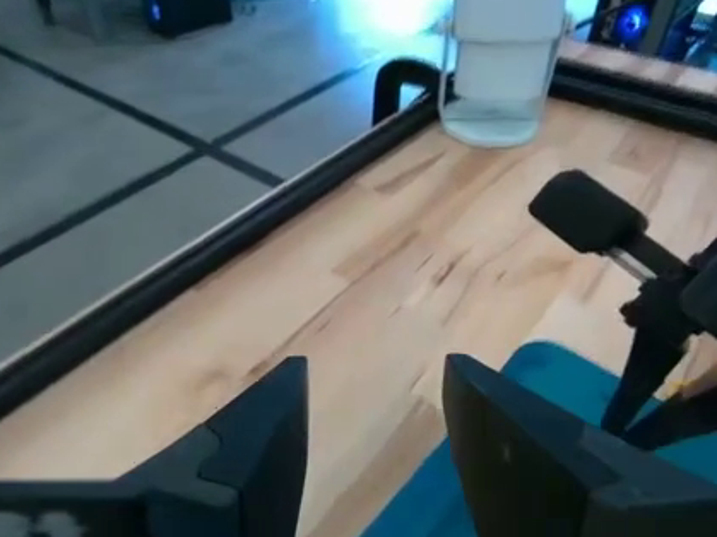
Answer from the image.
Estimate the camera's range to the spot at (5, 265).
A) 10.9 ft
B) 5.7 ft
B
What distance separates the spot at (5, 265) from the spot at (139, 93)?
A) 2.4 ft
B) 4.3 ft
B
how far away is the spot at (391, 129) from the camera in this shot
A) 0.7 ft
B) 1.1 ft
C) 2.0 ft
C
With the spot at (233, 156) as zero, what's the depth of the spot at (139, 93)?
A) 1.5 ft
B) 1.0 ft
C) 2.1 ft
A
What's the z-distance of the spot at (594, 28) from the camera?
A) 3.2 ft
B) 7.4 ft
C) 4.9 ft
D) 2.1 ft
B
